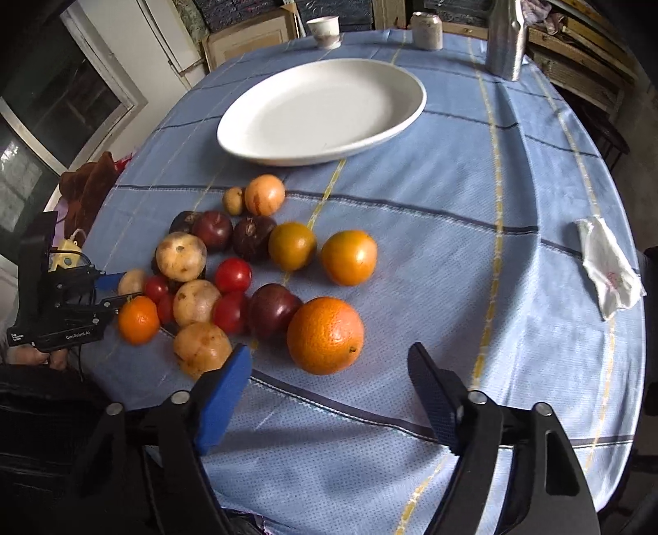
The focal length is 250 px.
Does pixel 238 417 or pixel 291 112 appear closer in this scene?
pixel 238 417

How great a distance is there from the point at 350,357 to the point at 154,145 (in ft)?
1.833

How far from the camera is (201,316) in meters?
0.170

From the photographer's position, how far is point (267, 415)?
0.475ft

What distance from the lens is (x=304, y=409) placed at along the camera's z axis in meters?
0.148

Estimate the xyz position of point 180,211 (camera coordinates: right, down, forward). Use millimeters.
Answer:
(-188, -87, 268)

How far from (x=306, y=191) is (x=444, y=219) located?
129mm

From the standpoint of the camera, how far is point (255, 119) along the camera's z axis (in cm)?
28.6

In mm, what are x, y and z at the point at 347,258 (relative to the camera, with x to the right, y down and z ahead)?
(10, -14, 160)

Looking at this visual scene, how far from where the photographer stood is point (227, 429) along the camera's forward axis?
137mm

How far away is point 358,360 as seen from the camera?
0.162 metres

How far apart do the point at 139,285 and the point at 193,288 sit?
0.096m

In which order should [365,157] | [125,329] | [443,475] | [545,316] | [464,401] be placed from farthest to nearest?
[365,157] → [125,329] → [545,316] → [443,475] → [464,401]

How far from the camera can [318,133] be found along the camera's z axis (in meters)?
0.252

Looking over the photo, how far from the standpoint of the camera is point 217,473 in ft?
0.362

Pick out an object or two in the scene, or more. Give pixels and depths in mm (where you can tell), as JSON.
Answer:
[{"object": "can", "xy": [426, 24]}, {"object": "white oval plate", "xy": [321, 109], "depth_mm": 271}, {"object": "metal flask", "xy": [505, 37]}, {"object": "cup", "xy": [324, 26]}, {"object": "crumpled white tissue", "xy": [608, 267]}, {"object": "large orange", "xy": [324, 335], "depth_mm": 134}]

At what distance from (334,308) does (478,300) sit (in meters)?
0.104

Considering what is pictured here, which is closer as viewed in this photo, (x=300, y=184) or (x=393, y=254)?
(x=393, y=254)
